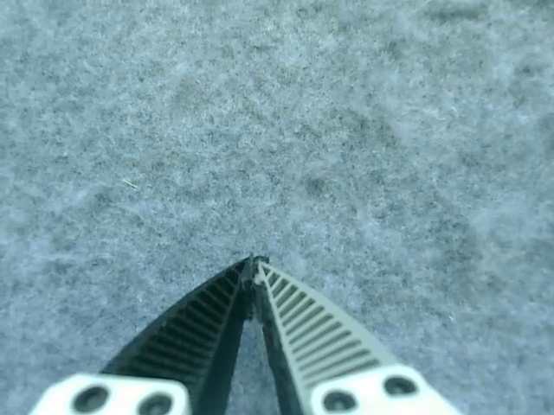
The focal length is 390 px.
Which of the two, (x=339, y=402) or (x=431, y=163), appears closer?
(x=339, y=402)

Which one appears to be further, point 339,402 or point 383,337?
point 383,337

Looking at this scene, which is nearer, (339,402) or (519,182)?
(339,402)

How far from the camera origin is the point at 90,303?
14.0cm

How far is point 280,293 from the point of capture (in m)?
0.11

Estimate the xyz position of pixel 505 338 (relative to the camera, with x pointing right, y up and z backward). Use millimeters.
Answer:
(76, -44, -130)

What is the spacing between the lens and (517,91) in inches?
5.46

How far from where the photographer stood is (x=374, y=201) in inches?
5.42

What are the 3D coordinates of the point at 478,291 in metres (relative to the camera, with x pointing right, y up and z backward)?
(0.068, -0.029, -0.132)

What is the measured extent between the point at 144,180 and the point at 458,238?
0.11m

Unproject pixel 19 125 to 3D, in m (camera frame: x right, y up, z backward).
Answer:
(-0.098, 0.031, -0.149)

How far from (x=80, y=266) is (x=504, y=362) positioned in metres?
0.15

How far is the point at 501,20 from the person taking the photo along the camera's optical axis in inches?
5.57

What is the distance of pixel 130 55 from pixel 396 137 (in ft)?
0.34

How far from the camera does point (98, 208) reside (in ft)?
0.47

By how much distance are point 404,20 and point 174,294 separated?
0.13 metres

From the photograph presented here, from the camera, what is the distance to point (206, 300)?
0.355 feet

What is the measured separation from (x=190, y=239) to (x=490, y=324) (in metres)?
0.11

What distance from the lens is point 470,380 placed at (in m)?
0.13

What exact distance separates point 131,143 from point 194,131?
0.95 inches

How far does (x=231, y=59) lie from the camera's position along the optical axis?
0.479ft
